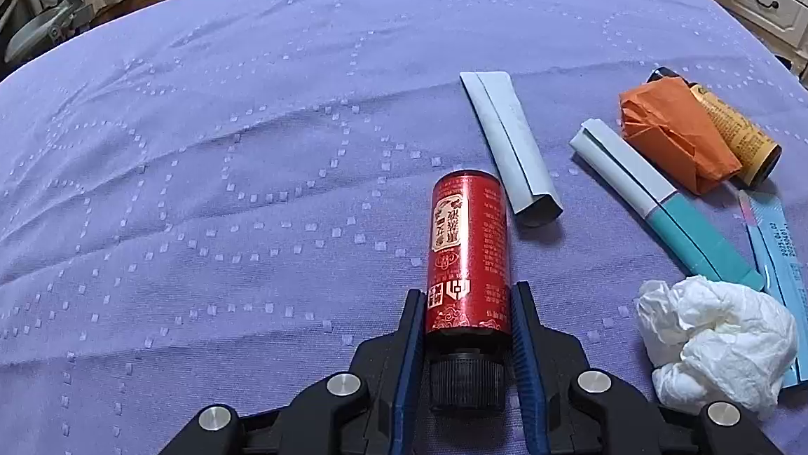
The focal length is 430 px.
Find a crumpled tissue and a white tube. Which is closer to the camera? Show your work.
Crumpled tissue: at (714, 349), depth ≈ 9.0 cm
White tube: at (511, 146), depth ≈ 15.8 cm
Comparison: 9.0 < 15.8
Answer: crumpled tissue
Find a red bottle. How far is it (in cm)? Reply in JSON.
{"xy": [467, 244], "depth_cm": 11.5}
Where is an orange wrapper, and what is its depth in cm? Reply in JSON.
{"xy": [675, 132], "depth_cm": 15.9}
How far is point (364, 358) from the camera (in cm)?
8.7
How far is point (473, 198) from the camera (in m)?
0.12
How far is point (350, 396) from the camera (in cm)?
7.1
